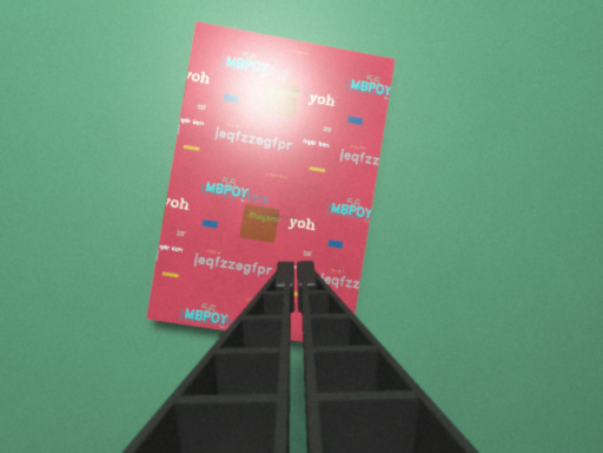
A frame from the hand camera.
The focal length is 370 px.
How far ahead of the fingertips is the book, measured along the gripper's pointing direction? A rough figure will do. About 11 cm, forward only.
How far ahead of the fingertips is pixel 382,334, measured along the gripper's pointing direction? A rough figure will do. About 9 cm, forward only.
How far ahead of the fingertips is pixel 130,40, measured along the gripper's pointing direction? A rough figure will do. About 15 cm, forward only.
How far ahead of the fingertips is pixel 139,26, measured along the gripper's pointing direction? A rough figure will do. About 16 cm, forward only.
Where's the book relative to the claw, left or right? I'm going with left.
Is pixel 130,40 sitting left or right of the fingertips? Left, no doubt.
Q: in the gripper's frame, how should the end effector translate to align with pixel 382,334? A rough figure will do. Shift it 6 cm to the right and 9 cm down.
